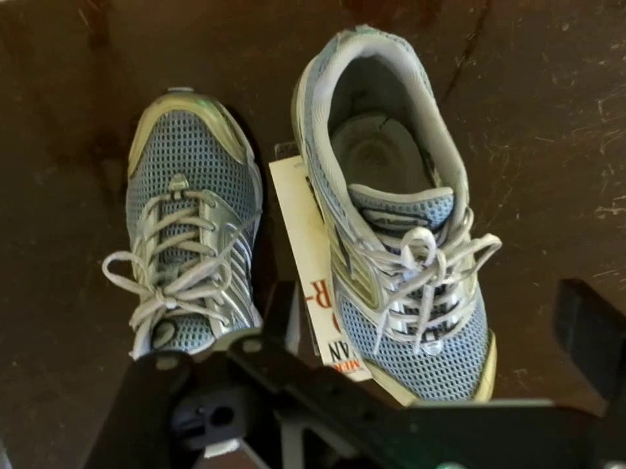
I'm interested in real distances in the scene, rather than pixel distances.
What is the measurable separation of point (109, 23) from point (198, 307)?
0.24m

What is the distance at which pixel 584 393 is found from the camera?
413mm

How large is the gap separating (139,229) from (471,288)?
0.23 meters

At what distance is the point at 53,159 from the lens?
40.4 cm

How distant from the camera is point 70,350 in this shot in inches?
17.01

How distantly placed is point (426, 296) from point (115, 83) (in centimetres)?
29.8

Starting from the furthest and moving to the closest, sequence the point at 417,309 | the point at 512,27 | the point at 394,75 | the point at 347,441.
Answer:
1. the point at 512,27
2. the point at 417,309
3. the point at 394,75
4. the point at 347,441

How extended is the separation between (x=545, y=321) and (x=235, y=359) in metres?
0.37

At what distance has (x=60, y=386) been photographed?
43.9 centimetres

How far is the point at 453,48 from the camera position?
37.4cm

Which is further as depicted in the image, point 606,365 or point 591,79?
point 591,79

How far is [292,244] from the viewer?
354 mm

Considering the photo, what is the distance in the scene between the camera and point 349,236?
258 millimetres

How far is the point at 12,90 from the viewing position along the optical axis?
15.64 inches

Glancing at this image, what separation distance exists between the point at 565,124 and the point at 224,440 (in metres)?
0.37

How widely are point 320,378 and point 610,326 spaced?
0.273ft

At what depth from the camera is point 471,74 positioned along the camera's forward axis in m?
0.38

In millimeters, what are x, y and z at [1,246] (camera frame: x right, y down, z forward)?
(-261, 10, 419)

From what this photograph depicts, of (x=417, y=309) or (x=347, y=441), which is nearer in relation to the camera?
(x=347, y=441)

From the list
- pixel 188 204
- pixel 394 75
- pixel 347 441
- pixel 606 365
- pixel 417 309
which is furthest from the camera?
pixel 188 204

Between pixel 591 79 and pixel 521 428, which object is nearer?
pixel 521 428

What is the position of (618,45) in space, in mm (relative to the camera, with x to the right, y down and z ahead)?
(242, -150, 368)

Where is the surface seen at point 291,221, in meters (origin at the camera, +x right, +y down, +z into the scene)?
(-0.016, -0.009, 0.351)
